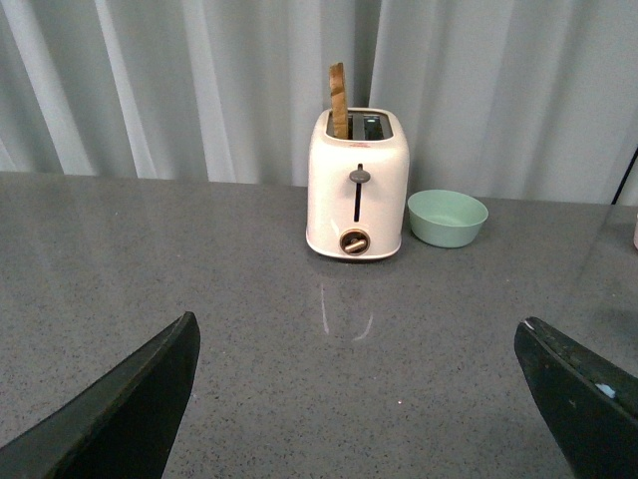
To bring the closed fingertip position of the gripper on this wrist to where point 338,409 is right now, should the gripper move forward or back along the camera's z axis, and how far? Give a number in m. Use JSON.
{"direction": "forward", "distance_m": 0.256}

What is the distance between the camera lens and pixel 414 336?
43.7cm

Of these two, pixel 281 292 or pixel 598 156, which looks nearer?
pixel 281 292

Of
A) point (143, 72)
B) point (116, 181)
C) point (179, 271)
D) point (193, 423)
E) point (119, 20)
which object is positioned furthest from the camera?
point (116, 181)

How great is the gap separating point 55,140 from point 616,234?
3.365 feet

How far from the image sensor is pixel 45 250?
1.901 feet

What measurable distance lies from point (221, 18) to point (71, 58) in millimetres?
296

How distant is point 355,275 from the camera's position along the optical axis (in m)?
0.533

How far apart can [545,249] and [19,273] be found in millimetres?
749

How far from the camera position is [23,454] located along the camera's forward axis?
0.190 feet

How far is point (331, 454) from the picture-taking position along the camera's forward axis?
32.2cm

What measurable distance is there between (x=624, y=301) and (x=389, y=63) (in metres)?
0.469

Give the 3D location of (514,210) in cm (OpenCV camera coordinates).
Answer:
(35.4, -6.3, 71.5)

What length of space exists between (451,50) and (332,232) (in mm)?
361

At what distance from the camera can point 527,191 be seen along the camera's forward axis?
745mm

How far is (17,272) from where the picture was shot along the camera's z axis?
53.3 cm

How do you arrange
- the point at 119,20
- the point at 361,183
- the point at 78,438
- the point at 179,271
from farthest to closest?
the point at 119,20
the point at 179,271
the point at 361,183
the point at 78,438

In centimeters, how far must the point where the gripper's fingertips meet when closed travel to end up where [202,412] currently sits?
30.3

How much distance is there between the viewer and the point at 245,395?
0.368 metres

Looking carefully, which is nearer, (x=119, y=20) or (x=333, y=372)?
(x=333, y=372)

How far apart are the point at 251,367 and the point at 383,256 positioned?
237 mm

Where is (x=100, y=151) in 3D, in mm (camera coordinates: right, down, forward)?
(-442, -190, 798)

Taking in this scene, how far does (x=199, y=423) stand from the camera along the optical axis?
1.129 feet

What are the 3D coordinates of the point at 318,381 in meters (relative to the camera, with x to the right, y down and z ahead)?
(0.000, 0.132, 0.384)

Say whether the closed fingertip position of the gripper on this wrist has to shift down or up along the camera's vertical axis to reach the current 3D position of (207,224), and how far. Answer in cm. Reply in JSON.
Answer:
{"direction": "up", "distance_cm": 5.6}

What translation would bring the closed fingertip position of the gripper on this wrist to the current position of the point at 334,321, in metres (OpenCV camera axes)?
(0.009, 0.066, 0.354)
